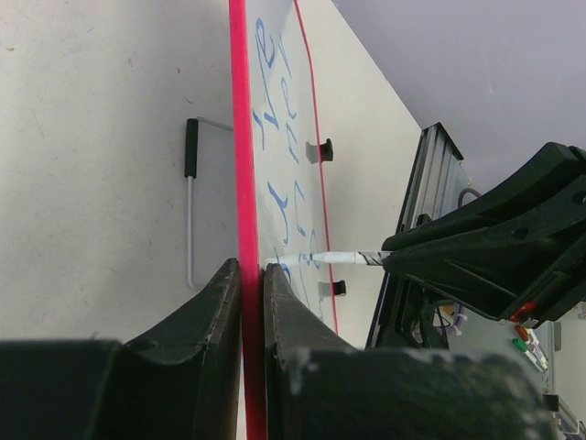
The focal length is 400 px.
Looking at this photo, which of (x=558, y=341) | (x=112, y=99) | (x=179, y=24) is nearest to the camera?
(x=112, y=99)

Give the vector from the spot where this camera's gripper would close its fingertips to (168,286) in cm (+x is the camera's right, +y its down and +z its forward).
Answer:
(-8.2, 3.2, 15.1)

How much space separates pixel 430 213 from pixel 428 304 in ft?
0.506

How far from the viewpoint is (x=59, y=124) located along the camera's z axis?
0.878 ft

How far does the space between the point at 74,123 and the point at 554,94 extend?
0.668 meters

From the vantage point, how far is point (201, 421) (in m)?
0.061

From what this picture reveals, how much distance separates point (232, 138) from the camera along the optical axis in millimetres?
385

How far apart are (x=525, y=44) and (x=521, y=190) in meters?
0.460

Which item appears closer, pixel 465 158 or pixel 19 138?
pixel 19 138

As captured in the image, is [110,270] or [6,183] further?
[110,270]

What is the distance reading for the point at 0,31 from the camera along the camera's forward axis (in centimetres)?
25.2

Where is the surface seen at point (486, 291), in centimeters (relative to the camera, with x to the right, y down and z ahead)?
(12.1, 4.4, 25.4)

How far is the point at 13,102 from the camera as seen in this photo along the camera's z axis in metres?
0.249

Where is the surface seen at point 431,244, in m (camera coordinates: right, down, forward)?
(0.086, 0.015, 0.252)

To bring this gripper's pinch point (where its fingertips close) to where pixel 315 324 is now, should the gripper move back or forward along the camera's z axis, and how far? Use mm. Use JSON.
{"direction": "back", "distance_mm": 62}

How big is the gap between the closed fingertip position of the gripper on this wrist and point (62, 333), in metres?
0.170

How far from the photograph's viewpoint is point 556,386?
2.838 ft

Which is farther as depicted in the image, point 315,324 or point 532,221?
point 532,221

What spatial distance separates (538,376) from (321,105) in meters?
0.701

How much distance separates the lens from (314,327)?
85 mm

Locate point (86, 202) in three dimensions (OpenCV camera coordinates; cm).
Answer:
(-14.5, -1.3, 26.9)

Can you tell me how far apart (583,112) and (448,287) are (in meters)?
0.552

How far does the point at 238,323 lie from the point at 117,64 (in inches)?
10.98

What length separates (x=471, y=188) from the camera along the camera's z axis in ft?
2.546

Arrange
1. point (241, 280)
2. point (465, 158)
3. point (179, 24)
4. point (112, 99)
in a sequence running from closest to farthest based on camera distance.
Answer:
point (241, 280)
point (112, 99)
point (179, 24)
point (465, 158)

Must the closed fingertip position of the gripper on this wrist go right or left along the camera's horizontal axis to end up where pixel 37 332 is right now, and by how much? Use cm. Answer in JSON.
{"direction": "left", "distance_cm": 14.3}

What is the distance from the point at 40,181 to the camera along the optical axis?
0.251 meters
